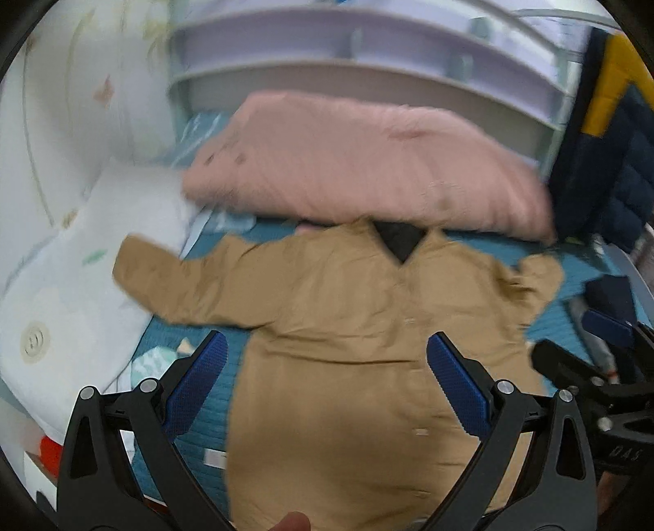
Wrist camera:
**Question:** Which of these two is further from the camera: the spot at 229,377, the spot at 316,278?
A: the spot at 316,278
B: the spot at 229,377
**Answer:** A

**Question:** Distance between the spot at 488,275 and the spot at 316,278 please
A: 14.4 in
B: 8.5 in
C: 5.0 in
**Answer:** A

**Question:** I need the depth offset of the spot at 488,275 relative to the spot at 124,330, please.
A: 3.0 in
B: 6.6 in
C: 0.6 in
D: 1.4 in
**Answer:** B

